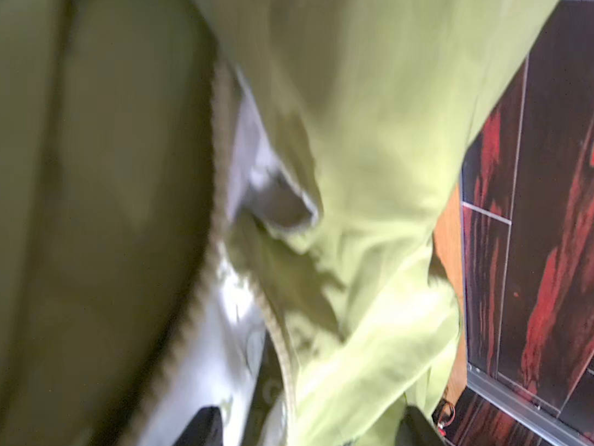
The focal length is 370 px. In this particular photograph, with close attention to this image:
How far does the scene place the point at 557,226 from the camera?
0.35 meters

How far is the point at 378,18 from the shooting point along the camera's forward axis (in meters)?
0.10

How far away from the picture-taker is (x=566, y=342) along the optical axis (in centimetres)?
47.5

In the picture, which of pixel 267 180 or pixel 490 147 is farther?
pixel 490 147

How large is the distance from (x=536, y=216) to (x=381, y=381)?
248mm

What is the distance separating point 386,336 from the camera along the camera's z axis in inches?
8.72

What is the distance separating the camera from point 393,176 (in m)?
0.14

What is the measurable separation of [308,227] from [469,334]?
0.68 m

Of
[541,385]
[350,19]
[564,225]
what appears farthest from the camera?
[541,385]

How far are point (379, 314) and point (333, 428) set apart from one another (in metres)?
0.07

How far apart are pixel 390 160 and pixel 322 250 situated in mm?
41

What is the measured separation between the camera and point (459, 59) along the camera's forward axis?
121 millimetres

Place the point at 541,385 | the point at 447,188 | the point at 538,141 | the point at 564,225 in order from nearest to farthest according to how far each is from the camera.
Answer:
the point at 447,188 → the point at 538,141 → the point at 564,225 → the point at 541,385

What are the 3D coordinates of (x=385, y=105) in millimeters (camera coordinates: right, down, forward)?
(30, -36, 120)

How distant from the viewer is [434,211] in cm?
15.9

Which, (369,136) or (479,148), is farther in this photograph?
(479,148)

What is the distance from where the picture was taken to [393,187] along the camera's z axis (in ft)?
0.47

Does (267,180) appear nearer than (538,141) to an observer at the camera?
Yes

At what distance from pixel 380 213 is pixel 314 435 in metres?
0.13

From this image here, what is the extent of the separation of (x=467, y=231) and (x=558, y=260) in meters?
0.10

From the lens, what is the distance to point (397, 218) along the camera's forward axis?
0.497 feet

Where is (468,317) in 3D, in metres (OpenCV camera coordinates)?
(0.297, 0.153, 0.629)

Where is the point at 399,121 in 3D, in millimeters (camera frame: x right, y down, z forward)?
(36, -33, 126)
